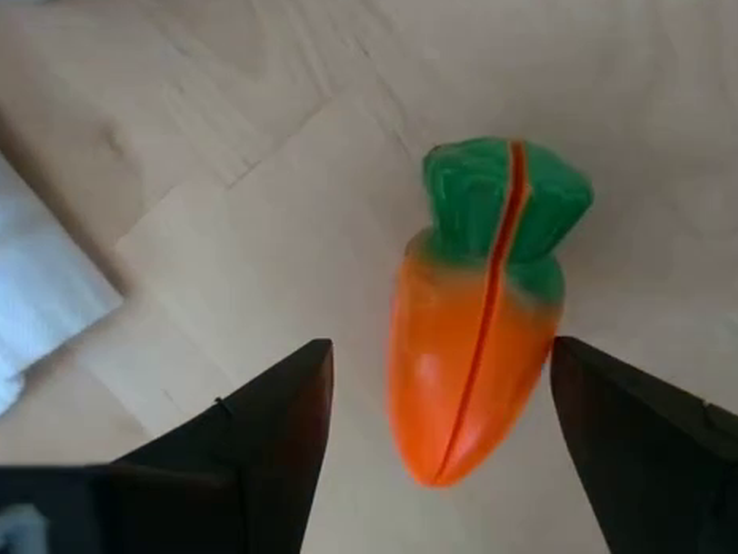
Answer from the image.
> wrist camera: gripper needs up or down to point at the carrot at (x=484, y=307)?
up
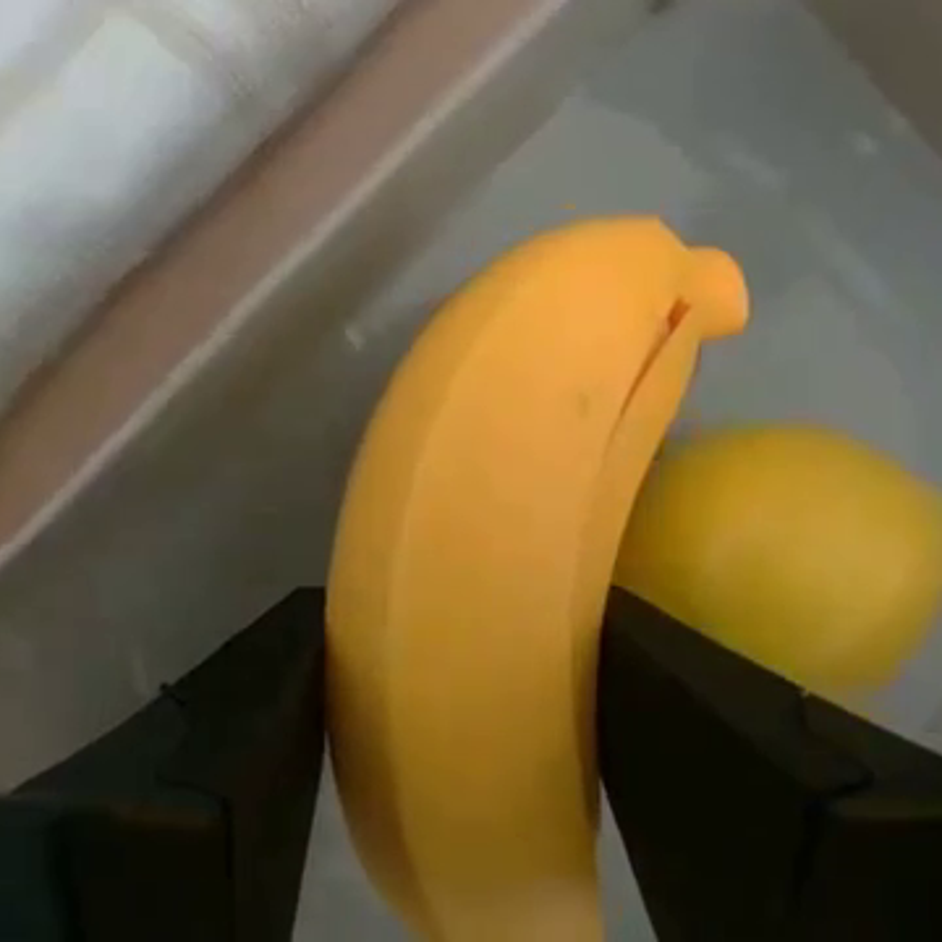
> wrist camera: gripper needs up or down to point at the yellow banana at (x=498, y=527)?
up
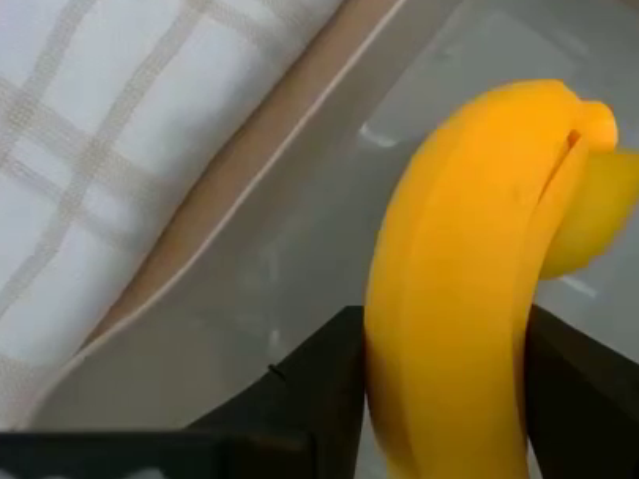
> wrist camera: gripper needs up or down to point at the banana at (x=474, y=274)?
up
